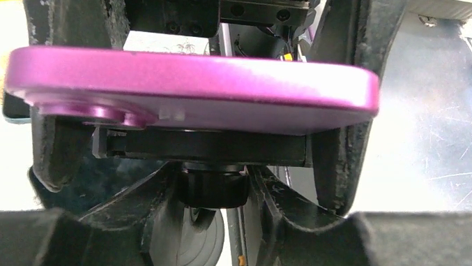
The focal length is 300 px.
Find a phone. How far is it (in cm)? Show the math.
Location: (113, 87)
Edges: (5, 81), (378, 105)
Span in the image = sqrt((378 - 5)^2 + (105 - 81)^2) = 374 px
True span ≈ 6.5 cm
Distance from the camera = focal length * true span / span in the image = 300 * 6.5 / 374 = 5.2 cm
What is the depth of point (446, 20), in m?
0.611
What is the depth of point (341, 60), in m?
0.079
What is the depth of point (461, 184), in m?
0.424
